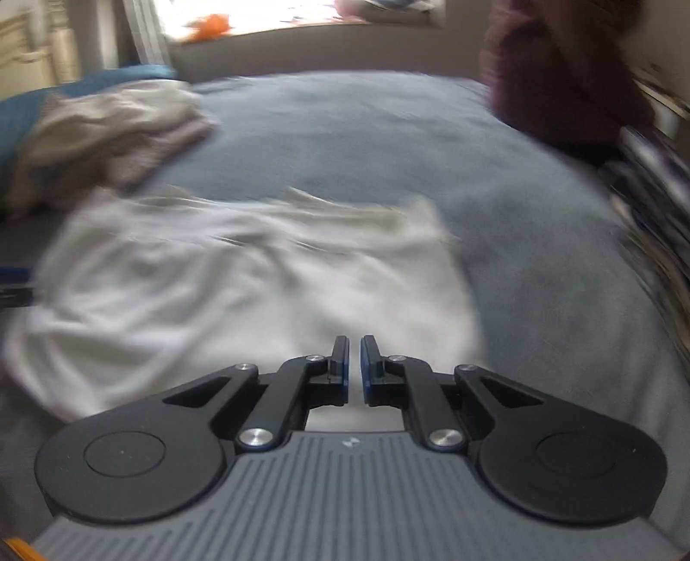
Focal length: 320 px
range to point (527, 65) (centimetres): 47
shallower of point (282, 300) and point (322, 75): point (282, 300)
point (115, 342) depth estimate (centimetres): 22
point (437, 78) or point (221, 36) in front: point (437, 78)
direct distance point (115, 342)–point (437, 78) (centimetres): 95
range to point (278, 237) (centimetres): 30
